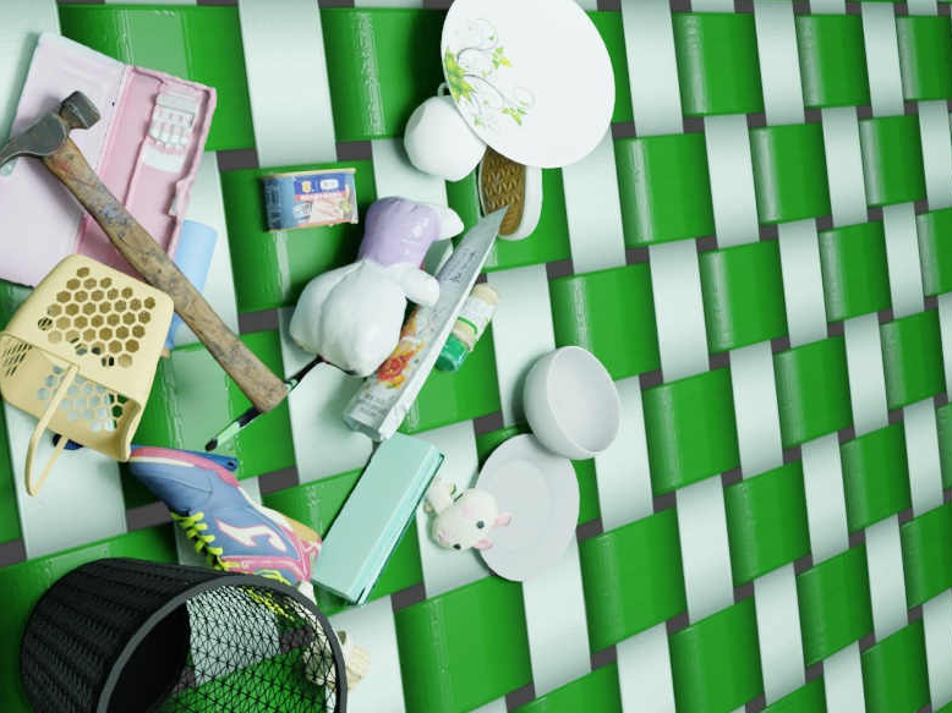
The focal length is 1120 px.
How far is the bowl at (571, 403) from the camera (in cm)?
134.9
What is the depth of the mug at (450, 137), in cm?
125.1
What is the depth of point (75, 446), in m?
1.062
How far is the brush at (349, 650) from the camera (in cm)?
106.5
